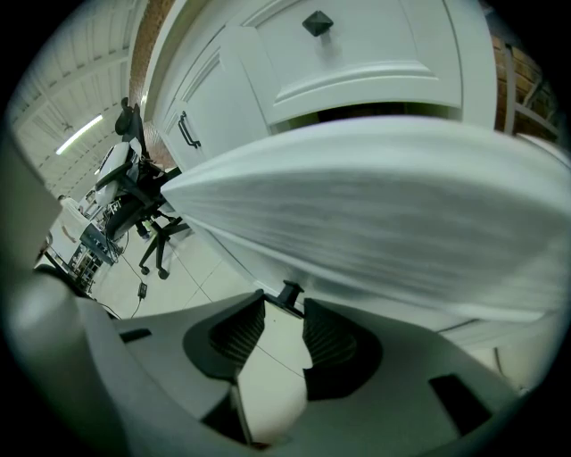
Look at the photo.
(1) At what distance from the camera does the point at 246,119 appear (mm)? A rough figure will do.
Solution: 213
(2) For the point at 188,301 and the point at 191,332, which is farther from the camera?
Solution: point at 188,301
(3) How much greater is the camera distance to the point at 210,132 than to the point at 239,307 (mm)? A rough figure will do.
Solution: 214
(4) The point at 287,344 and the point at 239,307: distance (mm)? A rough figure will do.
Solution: 362
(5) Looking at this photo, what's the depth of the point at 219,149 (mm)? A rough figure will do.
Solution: 317
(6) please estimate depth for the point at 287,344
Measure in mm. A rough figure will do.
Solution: 300
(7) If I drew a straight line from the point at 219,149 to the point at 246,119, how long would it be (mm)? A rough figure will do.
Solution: 148
